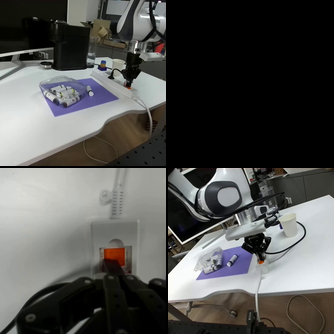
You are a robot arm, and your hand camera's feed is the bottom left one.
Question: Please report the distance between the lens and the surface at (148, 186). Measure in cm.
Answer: Around 19.2 cm.

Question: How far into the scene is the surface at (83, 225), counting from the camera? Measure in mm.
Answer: Around 198 mm.

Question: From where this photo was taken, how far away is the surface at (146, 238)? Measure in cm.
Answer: Around 20.7 cm.

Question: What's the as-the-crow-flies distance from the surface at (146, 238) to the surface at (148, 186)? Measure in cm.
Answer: Around 6.0 cm.

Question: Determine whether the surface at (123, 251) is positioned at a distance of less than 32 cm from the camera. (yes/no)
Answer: Yes.

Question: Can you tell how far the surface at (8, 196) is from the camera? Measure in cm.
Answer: Around 18.7 cm.

